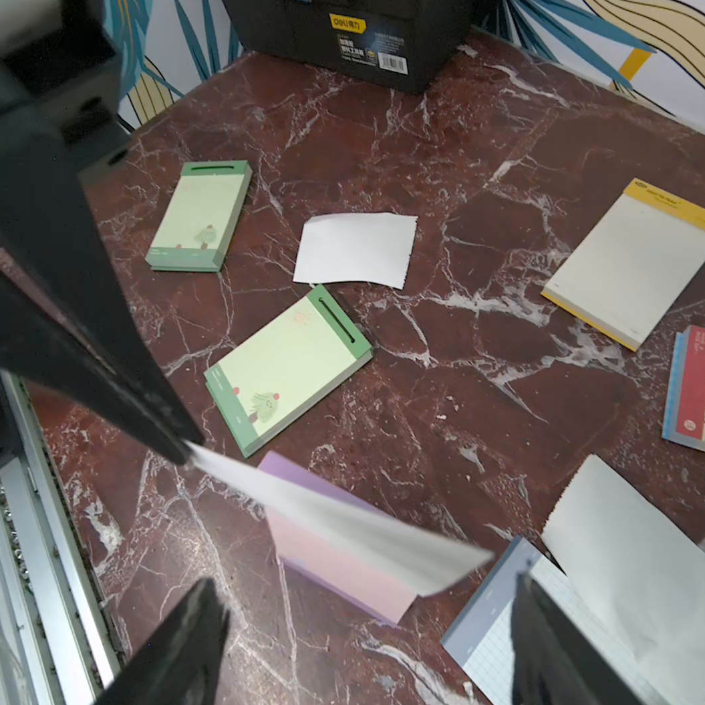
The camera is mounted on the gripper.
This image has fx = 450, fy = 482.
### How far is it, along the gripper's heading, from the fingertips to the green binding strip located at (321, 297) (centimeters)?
Approx. 36.1cm.

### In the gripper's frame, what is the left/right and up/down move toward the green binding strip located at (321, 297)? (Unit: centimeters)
Shift 4.4cm left and 7.6cm down.

